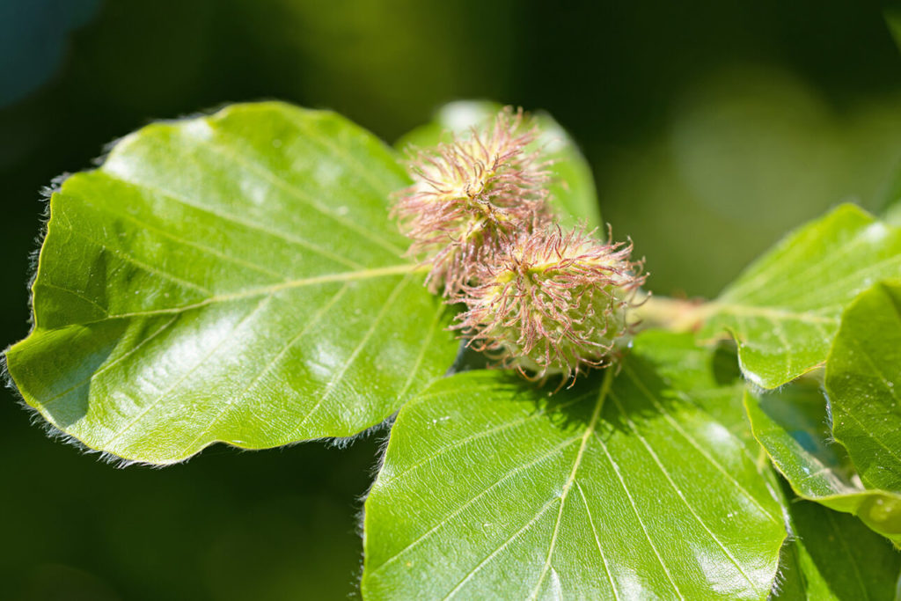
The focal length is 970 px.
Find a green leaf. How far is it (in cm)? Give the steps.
Location: (227, 290)
Opposite edges: (7, 355), (404, 243)
Size in the image = √((404 − 7)² + (355 − 243)²) = 412 px
Actual size ≈ 5.2 cm
Depth = focal length × actual size / size in the image = 970 × 5.2 / 412 = 12.2 cm
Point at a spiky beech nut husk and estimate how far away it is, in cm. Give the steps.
Location: (553, 302)
Opposite edges: (455, 327), (644, 276)
Size in the image = √((644 − 455)² + (327 − 276)²) = 196 px
Actual size ≈ 2.4 cm
Depth = focal length × actual size / size in the image = 970 × 2.4 / 196 = 11.9 cm
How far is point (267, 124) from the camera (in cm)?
14.1
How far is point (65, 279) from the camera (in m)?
0.114
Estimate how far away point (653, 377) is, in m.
0.128
